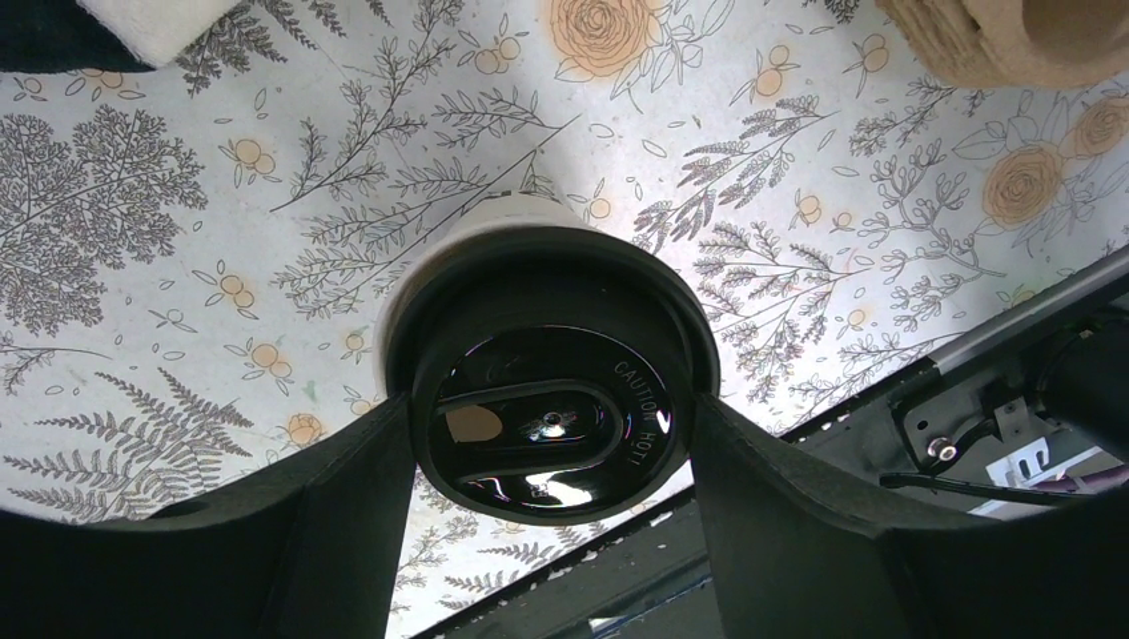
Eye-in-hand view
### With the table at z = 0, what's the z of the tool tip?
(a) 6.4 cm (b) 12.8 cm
(b)

